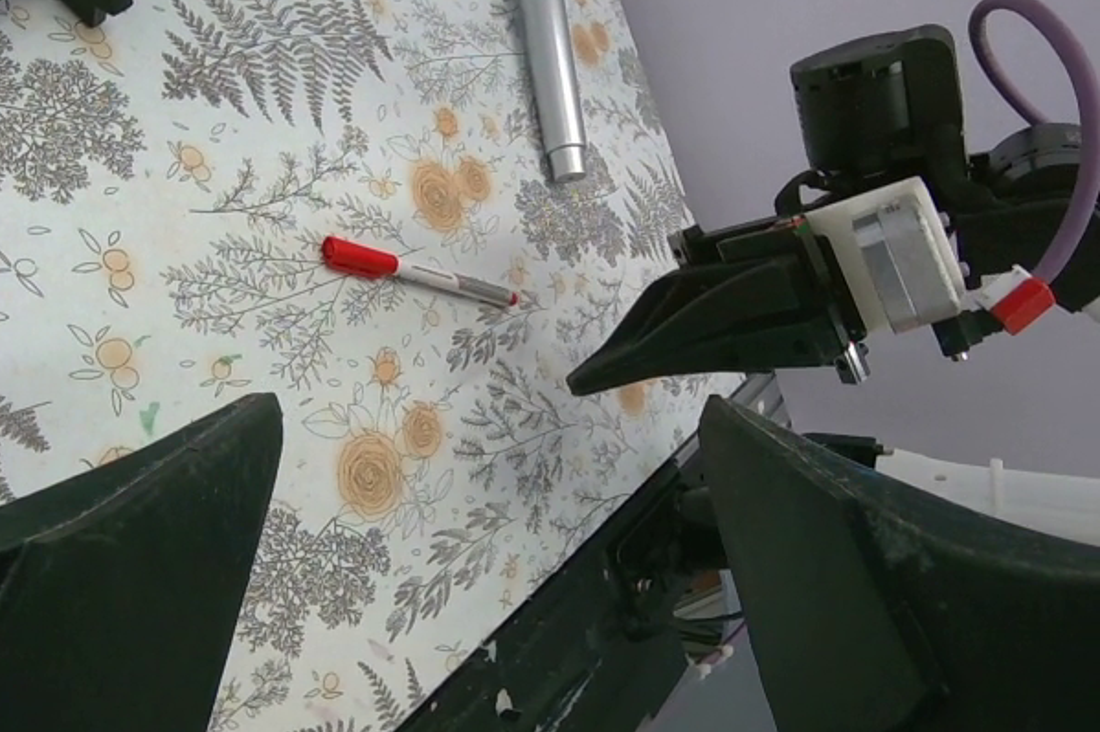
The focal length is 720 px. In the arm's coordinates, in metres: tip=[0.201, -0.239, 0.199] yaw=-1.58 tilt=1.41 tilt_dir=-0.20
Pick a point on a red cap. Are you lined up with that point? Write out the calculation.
Red cap: at (351, 257)
Spot straight below the gripper: (107, 515)
Offset right in the picture ≈ 0.080 m
Offset up in the picture ≈ 0.135 m
Picture right, in the arm's axes = (cos(yaw), sin(yaw)) = (cos(-1.58), sin(-1.58)) = (-0.009, -1.000)
Picture up, in the arm's axes = (-sin(yaw), cos(yaw)) = (1.000, -0.009)
Move = offset right * picture right + offset up * picture up = 0.080 * (-0.009, -1.000) + 0.135 * (1.000, -0.009) = (0.134, -0.081) m
Target = tip + move = (0.201, -0.239) + (0.134, -0.081) = (0.335, -0.320) m
Distance to move = sqrt(0.134^2 + (-0.081)^2) = 0.157 m
Lined up (within 0.02 m)? 0.157 >= 0.02, so no
